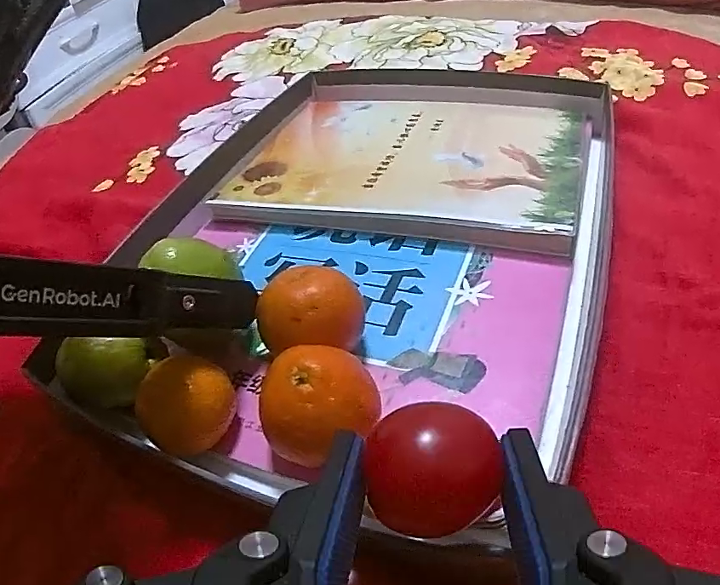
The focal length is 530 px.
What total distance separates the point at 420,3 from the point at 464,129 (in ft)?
1.368

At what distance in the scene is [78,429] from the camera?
0.212m

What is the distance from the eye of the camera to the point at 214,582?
0.069 meters

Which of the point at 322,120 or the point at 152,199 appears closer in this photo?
the point at 152,199

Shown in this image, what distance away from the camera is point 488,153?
0.291m

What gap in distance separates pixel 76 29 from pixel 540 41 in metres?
1.382

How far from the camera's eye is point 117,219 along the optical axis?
32.7 cm

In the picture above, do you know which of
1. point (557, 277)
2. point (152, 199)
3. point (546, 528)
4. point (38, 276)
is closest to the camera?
point (546, 528)

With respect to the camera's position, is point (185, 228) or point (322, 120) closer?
point (185, 228)

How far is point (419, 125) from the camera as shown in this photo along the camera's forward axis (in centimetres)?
32.9

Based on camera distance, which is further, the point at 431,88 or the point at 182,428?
the point at 431,88

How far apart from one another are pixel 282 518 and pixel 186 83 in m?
0.511

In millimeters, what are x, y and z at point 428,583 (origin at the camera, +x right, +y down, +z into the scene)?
(19, 89, 141)

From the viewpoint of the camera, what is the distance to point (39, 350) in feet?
0.693

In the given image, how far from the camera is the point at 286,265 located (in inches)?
10.30

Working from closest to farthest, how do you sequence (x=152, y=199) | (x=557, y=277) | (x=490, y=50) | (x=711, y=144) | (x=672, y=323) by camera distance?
(x=672, y=323), (x=557, y=277), (x=711, y=144), (x=152, y=199), (x=490, y=50)

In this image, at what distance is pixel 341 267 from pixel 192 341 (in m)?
0.079

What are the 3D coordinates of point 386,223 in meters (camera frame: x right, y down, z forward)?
(0.013, -0.034, 0.259)

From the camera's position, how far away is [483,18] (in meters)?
0.533

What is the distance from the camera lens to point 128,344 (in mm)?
197

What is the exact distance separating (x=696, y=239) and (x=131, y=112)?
501 millimetres

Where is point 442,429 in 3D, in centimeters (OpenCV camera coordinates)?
(1.7, 2.9, 10.7)

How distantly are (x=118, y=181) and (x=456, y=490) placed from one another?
14.11 inches
